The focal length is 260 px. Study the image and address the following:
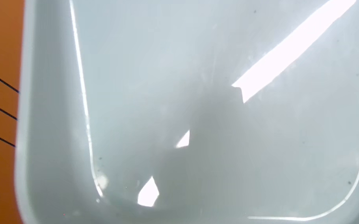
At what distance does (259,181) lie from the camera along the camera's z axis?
96mm

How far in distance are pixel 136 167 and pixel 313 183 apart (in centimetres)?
6.7

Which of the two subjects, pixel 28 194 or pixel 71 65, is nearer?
pixel 28 194

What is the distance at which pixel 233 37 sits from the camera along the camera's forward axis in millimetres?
98

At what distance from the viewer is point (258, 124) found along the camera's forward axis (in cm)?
9.7

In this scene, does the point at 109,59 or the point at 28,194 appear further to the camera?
the point at 109,59

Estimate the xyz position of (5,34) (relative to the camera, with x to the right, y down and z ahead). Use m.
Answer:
(-0.234, -0.100, 0.422)

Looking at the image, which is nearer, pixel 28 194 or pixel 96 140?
pixel 28 194

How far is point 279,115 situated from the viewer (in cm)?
9.5

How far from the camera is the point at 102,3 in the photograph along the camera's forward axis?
0.351 ft

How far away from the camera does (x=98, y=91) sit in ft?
0.35

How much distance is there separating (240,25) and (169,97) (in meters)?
0.04

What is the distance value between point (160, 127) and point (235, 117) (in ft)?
0.09

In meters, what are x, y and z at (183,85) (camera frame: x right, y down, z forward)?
(0.002, -0.009, 0.102)

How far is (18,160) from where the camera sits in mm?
88

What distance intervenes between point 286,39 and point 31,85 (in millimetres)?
88

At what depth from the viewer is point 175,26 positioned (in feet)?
0.34

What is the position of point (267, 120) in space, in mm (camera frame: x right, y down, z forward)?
(33, 3, 96)

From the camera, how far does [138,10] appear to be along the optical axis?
0.344ft

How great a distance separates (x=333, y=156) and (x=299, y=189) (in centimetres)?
1.7

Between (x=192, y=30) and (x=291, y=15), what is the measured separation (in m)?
0.04
